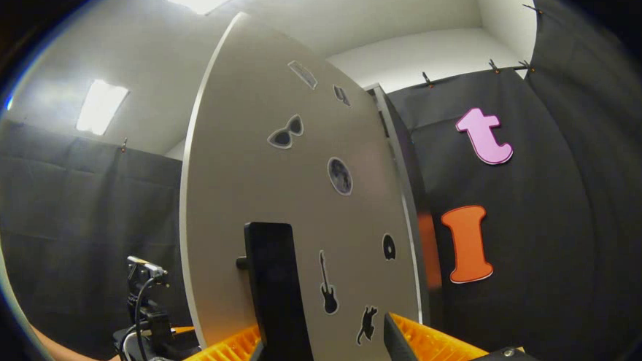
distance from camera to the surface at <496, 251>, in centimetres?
62.0 centimetres
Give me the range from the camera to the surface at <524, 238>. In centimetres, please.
57.6 centimetres
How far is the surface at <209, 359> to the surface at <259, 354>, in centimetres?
2.6 centimetres
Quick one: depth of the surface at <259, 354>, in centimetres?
8.1 centimetres
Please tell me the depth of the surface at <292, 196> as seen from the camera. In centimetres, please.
17.4 centimetres
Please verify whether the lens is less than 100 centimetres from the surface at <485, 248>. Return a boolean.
true
